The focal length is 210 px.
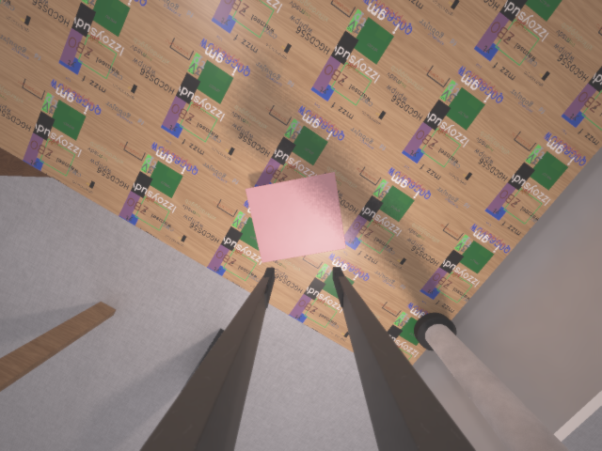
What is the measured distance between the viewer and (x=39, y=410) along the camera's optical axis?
1.646 metres

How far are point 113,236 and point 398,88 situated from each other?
68.54 inches

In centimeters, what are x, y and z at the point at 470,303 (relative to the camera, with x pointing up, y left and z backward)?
(-20.5, -44.3, -55.4)

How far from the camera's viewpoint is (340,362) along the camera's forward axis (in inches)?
60.01

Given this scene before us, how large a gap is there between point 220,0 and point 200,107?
191 millimetres

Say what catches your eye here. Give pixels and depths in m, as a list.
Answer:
- box (296, 217): 0.371 m

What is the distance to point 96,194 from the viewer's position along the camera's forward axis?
46.4 centimetres

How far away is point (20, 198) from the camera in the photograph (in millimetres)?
1343

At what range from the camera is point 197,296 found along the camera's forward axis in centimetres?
144.7

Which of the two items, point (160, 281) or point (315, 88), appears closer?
point (315, 88)

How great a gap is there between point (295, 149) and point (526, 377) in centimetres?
61.0

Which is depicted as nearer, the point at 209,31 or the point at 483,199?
the point at 209,31

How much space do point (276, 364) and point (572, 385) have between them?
1.540 meters

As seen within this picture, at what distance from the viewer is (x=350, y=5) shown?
392 millimetres

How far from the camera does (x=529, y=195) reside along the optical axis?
17.70 inches

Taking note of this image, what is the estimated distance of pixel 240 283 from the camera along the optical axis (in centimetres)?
49.7

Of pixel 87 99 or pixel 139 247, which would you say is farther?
pixel 139 247

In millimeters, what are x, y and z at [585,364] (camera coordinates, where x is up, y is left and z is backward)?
(-222, -454, -339)
